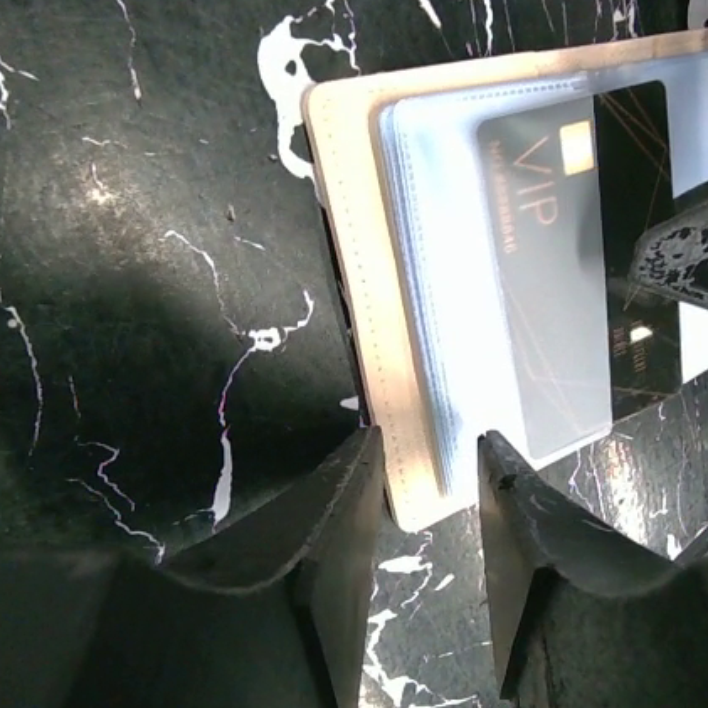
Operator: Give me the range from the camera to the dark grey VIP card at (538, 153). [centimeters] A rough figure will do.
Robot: 15 centimeters
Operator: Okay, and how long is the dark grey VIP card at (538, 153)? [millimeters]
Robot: 86 millimeters
